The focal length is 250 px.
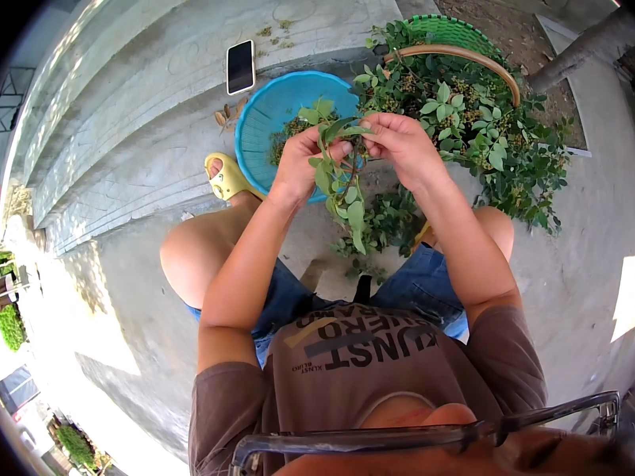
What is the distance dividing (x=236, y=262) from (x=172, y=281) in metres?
0.13

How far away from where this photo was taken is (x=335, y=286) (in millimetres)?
904

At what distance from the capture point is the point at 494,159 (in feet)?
1.29

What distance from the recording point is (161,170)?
0.78 metres

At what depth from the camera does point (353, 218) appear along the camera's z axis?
10.74 inches

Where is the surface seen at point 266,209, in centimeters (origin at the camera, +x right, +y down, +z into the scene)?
(-6.4, -3.6, 30.3)

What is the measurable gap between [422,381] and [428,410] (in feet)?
0.12

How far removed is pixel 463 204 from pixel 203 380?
373 millimetres

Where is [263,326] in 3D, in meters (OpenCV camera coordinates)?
(-0.101, 0.159, 0.420)

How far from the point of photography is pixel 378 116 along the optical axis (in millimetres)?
273

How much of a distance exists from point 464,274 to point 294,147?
282mm

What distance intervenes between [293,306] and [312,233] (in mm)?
406

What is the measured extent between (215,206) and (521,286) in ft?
4.40

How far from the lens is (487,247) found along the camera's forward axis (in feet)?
0.90

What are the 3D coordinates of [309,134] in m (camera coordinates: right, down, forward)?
(-0.012, -0.130, 0.288)

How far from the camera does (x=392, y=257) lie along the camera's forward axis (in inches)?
33.05

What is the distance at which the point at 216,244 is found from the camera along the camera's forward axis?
376 mm

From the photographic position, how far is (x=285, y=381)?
227 mm
